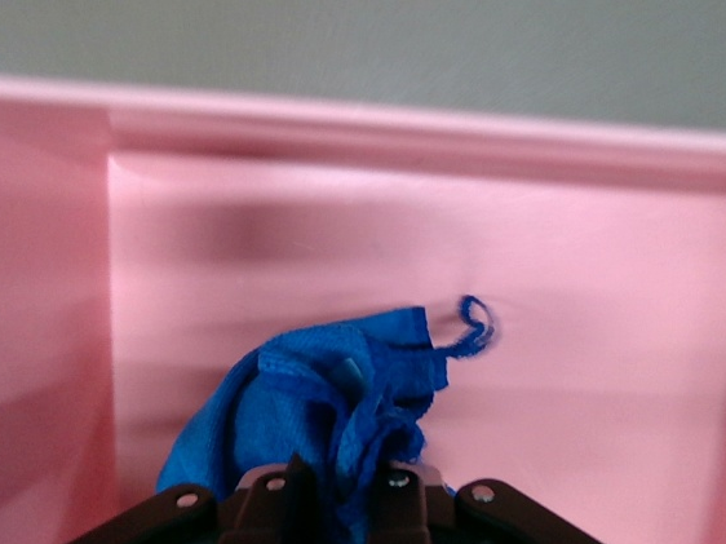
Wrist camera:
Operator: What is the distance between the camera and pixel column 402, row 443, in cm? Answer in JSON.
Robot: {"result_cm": 14.3}
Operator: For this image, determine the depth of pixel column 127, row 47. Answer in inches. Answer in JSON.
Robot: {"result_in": 8.3}
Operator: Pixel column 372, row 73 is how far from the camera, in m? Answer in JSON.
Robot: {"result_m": 0.211}
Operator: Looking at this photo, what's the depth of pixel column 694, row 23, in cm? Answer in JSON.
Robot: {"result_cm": 20.4}
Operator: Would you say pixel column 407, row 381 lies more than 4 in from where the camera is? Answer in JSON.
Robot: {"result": true}
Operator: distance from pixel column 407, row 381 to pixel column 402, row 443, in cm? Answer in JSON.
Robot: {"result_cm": 2.8}
